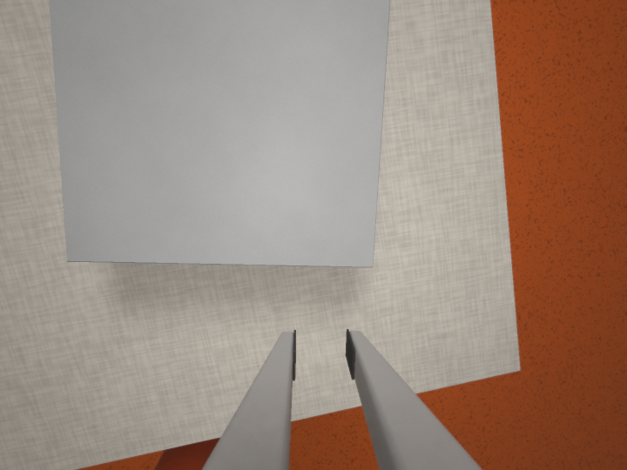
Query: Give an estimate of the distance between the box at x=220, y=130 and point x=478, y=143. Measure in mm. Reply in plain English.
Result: The distance of the box at x=220, y=130 from point x=478, y=143 is about 208 mm.
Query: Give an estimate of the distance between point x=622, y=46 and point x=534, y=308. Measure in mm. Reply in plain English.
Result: The distance of point x=622, y=46 from point x=534, y=308 is about 1177 mm.
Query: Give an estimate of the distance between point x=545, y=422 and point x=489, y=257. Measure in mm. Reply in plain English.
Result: The distance of point x=545, y=422 from point x=489, y=257 is about 1728 mm.
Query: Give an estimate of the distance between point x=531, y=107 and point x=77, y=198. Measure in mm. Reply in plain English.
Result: The distance of point x=531, y=107 from point x=77, y=198 is about 1533 mm.
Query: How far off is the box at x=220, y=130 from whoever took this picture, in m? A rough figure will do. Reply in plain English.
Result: The depth of the box at x=220, y=130 is 0.17 m.
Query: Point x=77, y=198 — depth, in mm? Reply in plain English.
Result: Point x=77, y=198 is at a depth of 167 mm.
